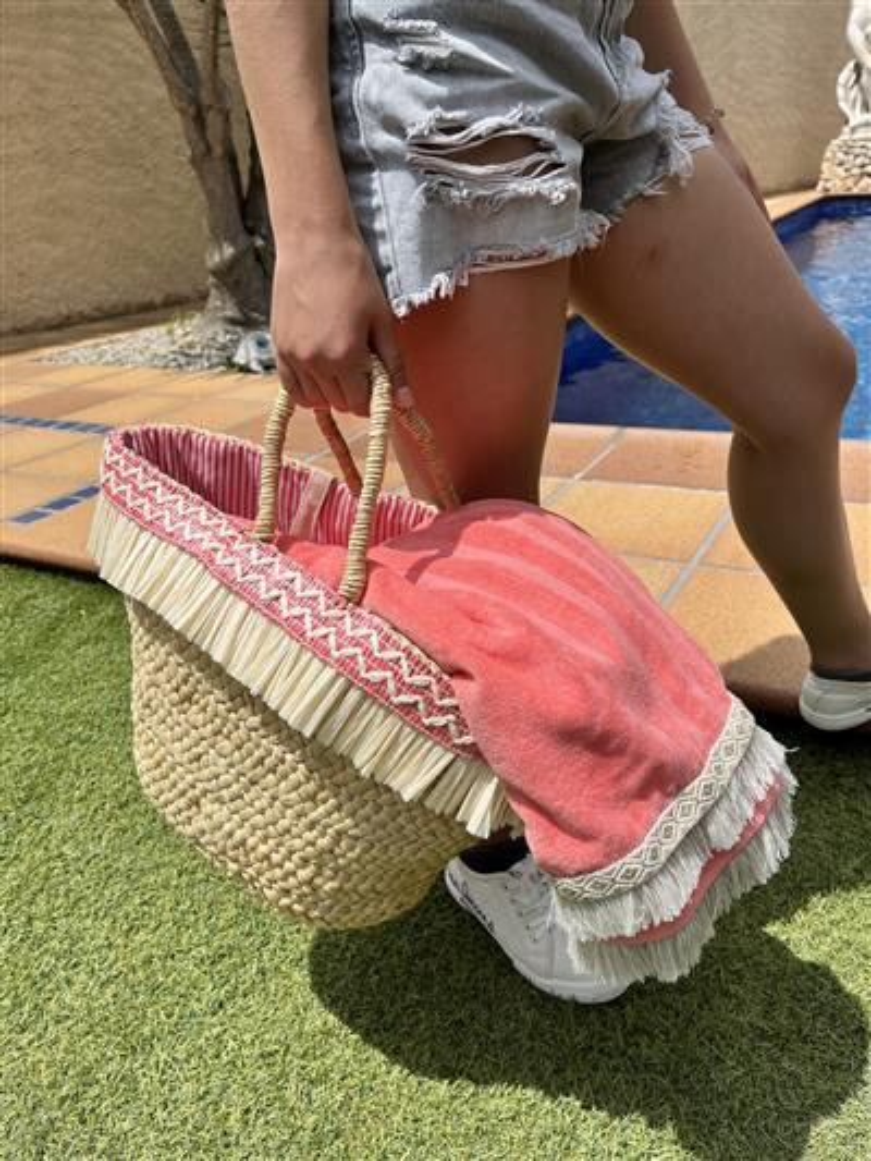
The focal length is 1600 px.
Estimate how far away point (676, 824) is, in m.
1.190
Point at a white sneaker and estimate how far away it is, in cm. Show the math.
Pixel: (525, 926)
Opposite edges: (458, 857), (597, 1003)
Span in the image = √((597 − 458)² + (1003 − 857)²) = 202 px
Actual span ≈ 19.6 cm
Depth = focal length × actual span ÷ span in the image = 1600 × 19.6 ÷ 202 = 155.2 cm
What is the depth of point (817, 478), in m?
1.628
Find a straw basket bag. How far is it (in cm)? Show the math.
Pixel: (286, 669)
Opposite edges: (194, 430), (382, 918)
Span in the image = √((382 − 194)² + (918 − 430)²) = 523 px
Actual span ≈ 41.7 cm
Depth = focal length × actual span ÷ span in the image = 1600 × 41.7 ÷ 523 = 127.6 cm
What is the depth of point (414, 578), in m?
1.244
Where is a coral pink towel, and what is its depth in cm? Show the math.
Pixel: (589, 726)
Opposite edges: (436, 517), (719, 909)
Span in the image = √((719 − 436)² + (909 − 517)²) = 483 px
Actual span ≈ 36.3 cm
Depth = focal length × actual span ÷ span in the image = 1600 × 36.3 ÷ 483 = 120.2 cm
